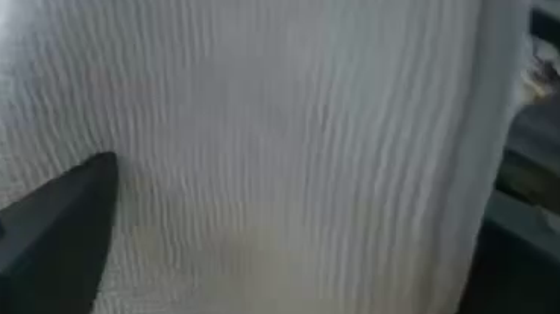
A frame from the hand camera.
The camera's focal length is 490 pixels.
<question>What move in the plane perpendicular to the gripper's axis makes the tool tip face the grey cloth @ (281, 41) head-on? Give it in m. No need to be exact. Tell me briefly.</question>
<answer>0.00m right and 0.03m up, then it's aligned.</answer>
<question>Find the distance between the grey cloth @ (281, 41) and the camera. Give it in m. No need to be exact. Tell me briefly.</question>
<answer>0.09m or so.</answer>
